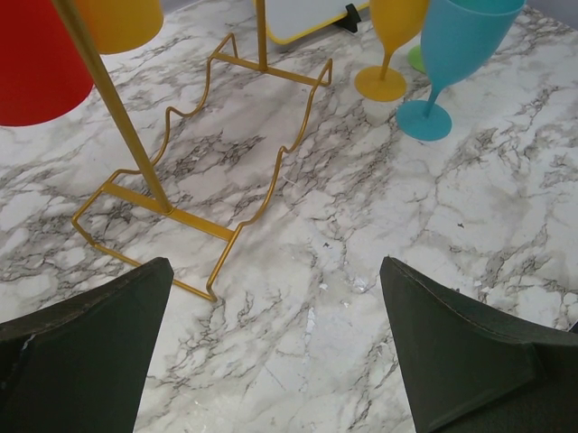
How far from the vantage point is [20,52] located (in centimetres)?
19.5

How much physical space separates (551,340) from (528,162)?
0.461 m

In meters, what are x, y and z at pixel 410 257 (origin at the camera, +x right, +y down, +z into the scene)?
(0.125, 0.039, 0.373)

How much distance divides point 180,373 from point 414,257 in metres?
0.255

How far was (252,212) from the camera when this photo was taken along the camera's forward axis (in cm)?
39.9

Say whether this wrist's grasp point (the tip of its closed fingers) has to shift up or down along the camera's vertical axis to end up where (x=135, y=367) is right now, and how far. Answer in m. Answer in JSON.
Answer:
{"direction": "down", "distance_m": 0.029}

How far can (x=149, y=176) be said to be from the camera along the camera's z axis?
0.969ft

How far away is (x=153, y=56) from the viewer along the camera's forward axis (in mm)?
539

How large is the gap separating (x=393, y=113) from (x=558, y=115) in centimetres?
22.9

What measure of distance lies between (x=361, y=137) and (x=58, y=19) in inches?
13.42

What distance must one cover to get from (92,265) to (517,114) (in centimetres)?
56.5

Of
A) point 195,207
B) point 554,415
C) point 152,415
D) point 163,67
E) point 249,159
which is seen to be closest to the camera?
point 554,415

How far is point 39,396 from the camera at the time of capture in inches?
2.81

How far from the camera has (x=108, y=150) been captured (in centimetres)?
44.3

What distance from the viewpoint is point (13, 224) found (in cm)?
38.8

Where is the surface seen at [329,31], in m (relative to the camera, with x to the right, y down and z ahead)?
(0.061, -0.310, 0.574)

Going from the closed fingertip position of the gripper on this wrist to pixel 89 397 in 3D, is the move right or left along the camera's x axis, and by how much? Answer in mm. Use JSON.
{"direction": "left", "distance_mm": 45}

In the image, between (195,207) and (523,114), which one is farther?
(523,114)

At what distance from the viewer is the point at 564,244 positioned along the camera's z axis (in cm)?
38.1

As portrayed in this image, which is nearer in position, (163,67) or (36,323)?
(36,323)

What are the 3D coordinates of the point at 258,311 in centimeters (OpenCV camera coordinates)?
(-3.2, 8.8, 34.2)

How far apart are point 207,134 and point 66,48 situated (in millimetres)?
244

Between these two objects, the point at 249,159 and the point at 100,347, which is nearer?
the point at 100,347

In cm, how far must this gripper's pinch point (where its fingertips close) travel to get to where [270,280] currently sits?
21.4

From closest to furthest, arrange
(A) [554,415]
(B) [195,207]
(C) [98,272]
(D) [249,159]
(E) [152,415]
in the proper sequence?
(A) [554,415], (E) [152,415], (C) [98,272], (B) [195,207], (D) [249,159]

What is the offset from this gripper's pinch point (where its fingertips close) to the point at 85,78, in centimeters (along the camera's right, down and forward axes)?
(-13.4, -11.6, 8.9)

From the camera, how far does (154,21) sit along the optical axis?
270 mm
